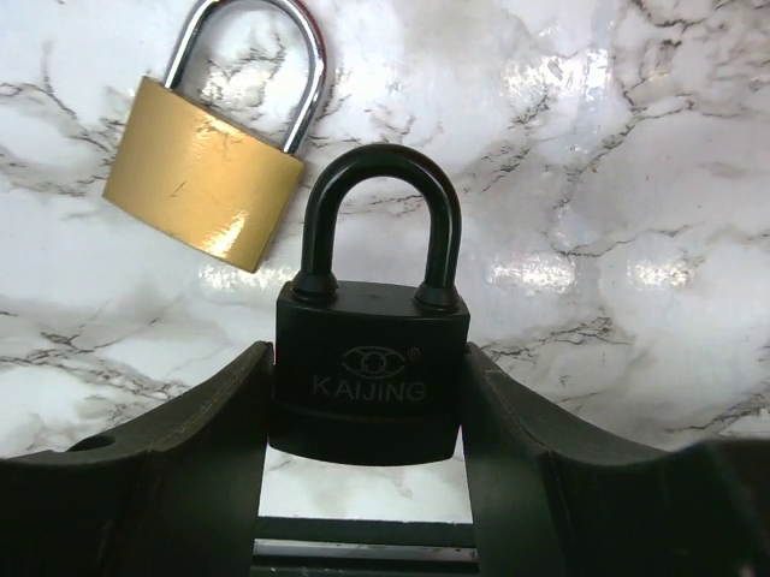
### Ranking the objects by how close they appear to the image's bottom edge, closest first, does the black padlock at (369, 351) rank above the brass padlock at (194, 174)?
yes

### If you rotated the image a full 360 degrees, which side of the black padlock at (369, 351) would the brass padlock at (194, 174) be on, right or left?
left

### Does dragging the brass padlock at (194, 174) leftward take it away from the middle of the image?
yes

